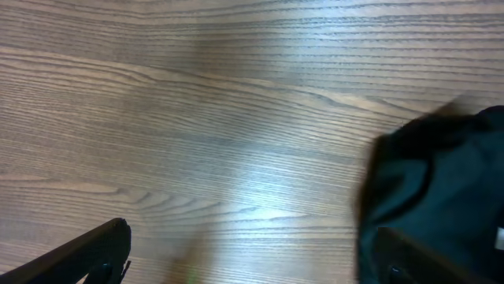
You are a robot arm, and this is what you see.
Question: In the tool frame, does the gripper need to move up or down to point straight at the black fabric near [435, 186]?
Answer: down

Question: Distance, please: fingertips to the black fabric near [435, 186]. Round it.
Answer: about 0.28 m

